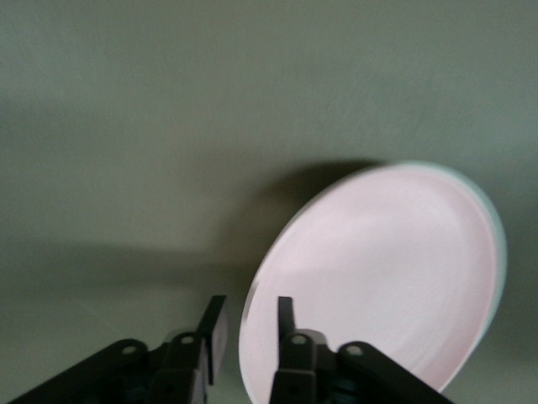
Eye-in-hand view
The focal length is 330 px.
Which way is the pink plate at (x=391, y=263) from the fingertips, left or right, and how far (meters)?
right: 0.09 meters
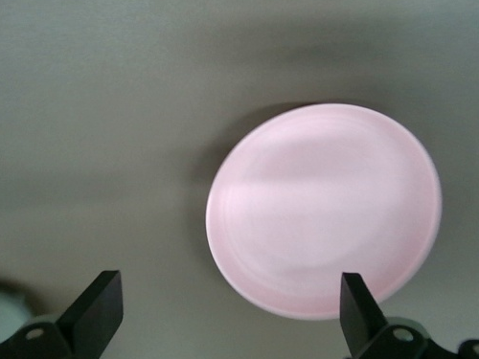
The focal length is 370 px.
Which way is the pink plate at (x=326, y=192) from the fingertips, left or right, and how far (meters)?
right: 0.07 meters
